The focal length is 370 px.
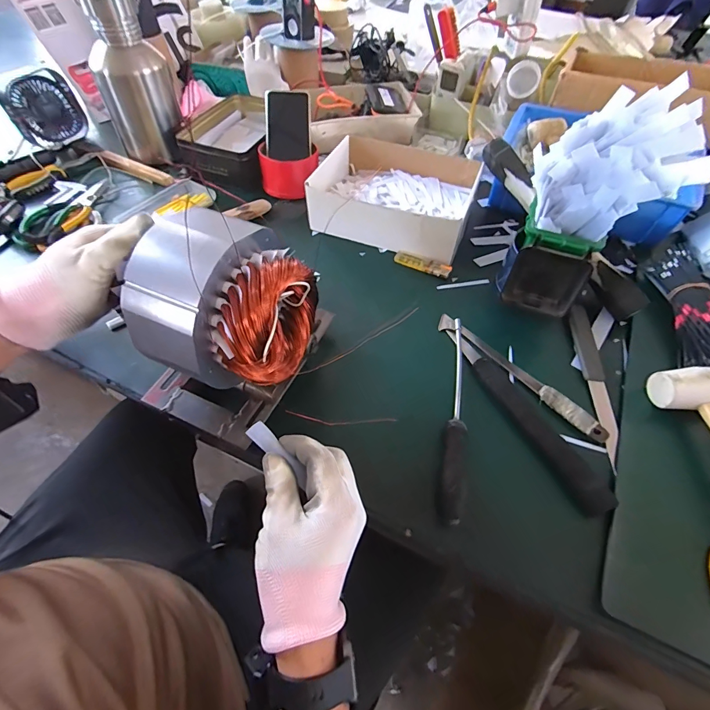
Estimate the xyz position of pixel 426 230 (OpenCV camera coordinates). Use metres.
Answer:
(0.102, -0.178, 0.527)

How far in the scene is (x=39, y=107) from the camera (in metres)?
0.696

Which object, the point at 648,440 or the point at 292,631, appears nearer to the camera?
the point at 292,631

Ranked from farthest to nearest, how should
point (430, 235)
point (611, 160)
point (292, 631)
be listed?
1. point (430, 235)
2. point (611, 160)
3. point (292, 631)

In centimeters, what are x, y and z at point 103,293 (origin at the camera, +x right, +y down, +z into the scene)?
(-20.8, -5.1, 30.6)

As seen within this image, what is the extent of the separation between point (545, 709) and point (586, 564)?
513mm

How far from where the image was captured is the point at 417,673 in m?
0.869

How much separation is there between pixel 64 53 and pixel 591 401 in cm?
116.9

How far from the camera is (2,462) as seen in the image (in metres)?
1.084

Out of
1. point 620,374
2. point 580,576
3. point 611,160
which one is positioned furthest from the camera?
point 620,374

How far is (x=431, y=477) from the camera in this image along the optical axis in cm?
39.1

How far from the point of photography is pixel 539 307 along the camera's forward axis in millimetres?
483

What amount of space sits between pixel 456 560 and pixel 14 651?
33.0 cm

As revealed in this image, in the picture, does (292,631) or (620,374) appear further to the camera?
(620,374)

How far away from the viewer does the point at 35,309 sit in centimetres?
28.0

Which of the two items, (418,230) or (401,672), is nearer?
(418,230)

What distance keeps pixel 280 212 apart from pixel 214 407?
0.409 m

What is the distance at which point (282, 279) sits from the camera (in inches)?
11.75

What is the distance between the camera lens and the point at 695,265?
19.63 inches

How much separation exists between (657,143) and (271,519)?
48.8cm

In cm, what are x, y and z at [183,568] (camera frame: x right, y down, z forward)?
(-20.3, 25.3, 43.8)

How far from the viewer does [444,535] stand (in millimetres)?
352

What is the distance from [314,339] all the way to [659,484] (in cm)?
40.0
